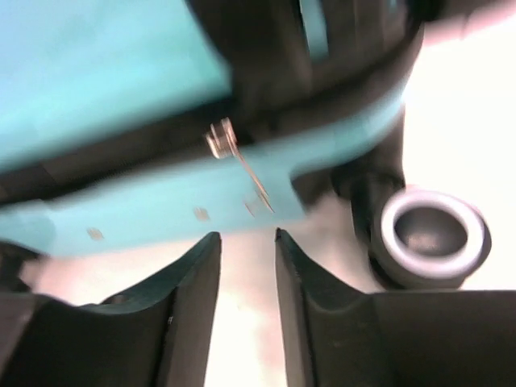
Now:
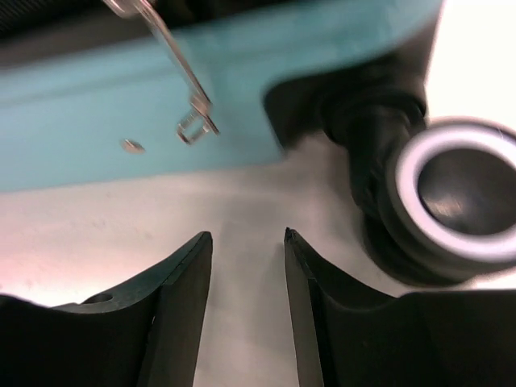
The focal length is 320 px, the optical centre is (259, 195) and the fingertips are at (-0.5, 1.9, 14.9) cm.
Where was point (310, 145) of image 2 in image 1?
[329, 210]
